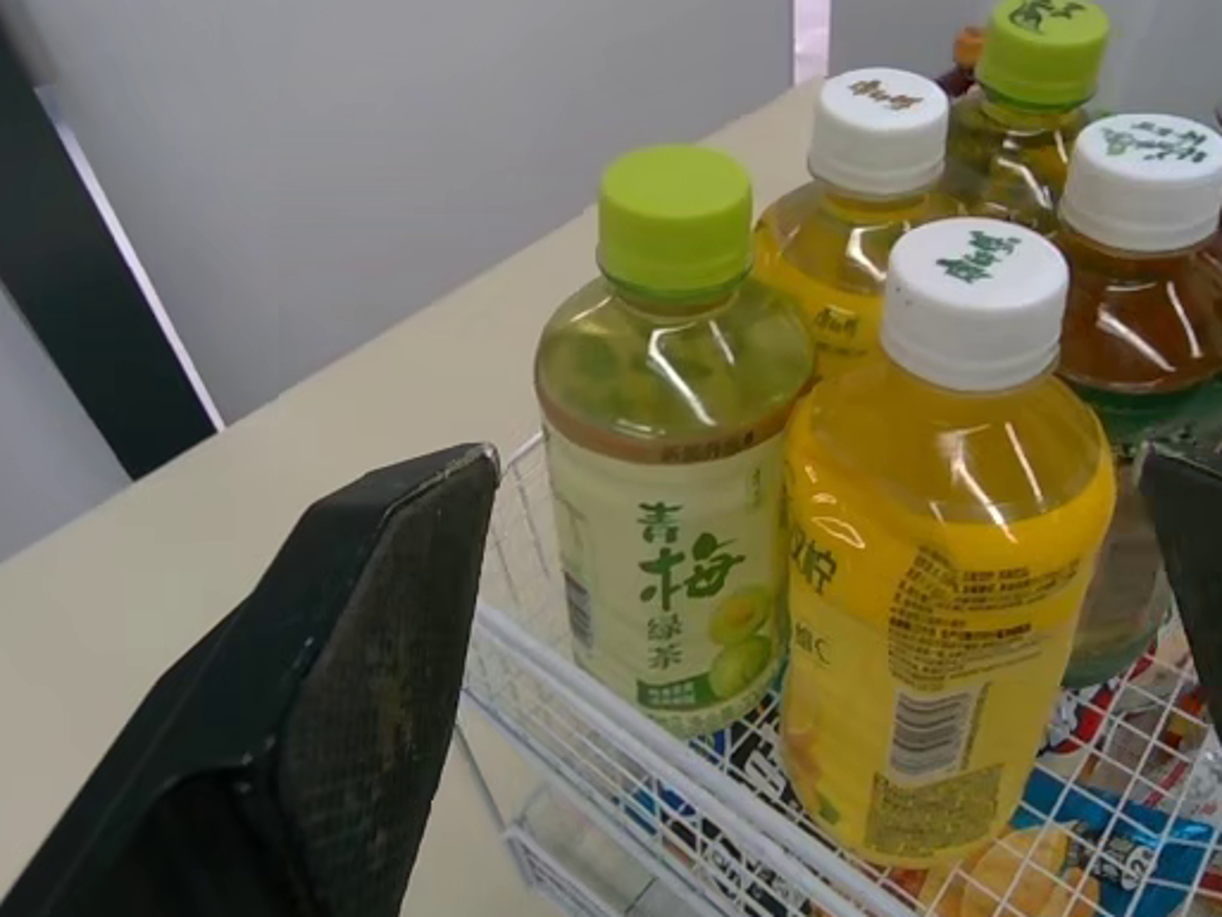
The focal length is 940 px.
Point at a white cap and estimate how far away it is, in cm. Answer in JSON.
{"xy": [977, 287], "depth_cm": 15.7}
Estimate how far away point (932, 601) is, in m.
0.17
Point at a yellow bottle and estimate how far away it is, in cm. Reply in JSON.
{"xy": [951, 470], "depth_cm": 16.7}
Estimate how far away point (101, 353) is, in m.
0.62
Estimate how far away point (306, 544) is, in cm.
7.1
